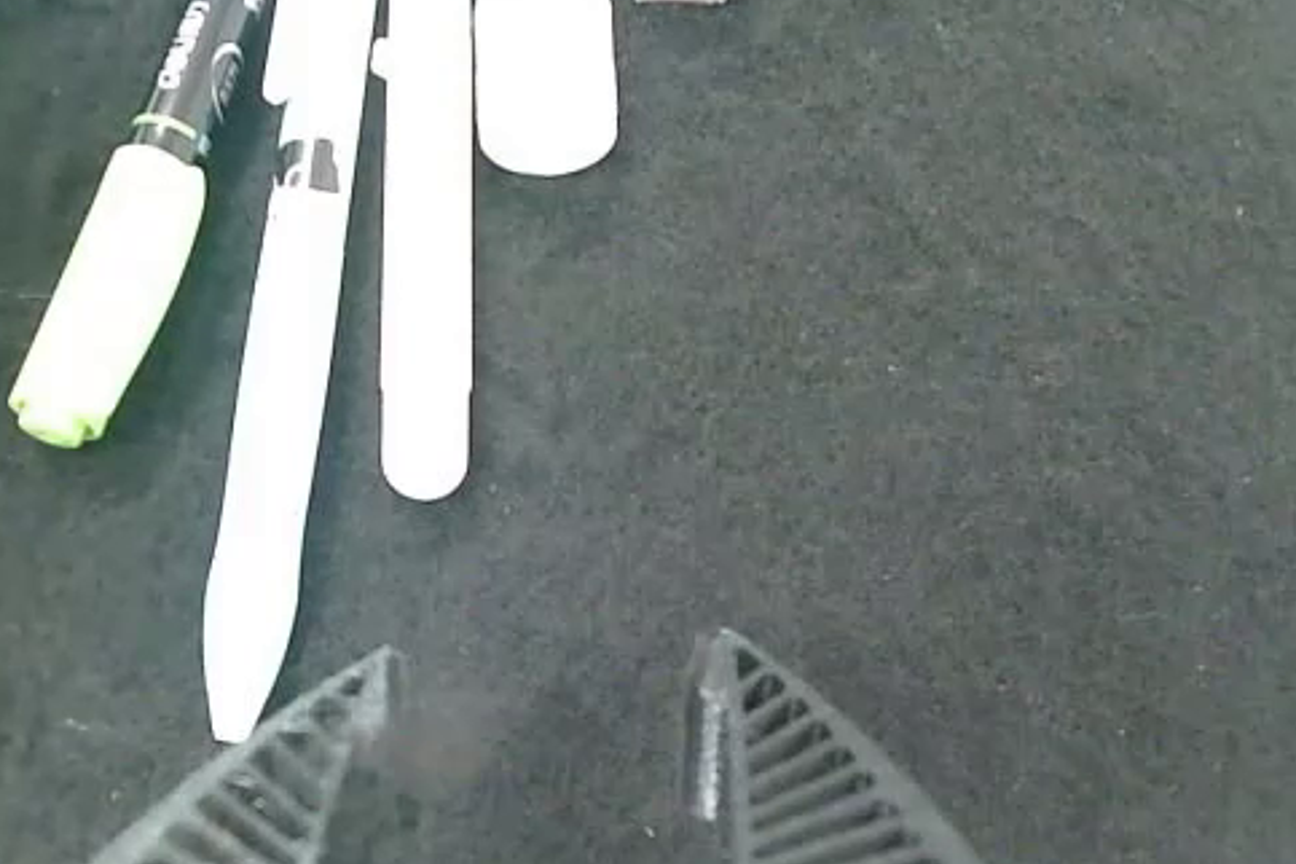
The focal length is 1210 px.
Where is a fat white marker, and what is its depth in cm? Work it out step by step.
Position in the image: (548, 30)
Edges: (476, 34), (613, 34)
Size in pixels = 613 − 476 = 137 px
Actual size ≈ 2.0 cm
Depth = focal length × actual size / size in pixels = 1210 × 2.0 / 137 = 17.7 cm
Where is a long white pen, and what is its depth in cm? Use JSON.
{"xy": [288, 350], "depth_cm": 16.1}
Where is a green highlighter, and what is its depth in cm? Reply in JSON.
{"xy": [108, 296], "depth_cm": 15.8}
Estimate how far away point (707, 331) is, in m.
0.180
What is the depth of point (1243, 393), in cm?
19.3
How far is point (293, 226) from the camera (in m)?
0.163
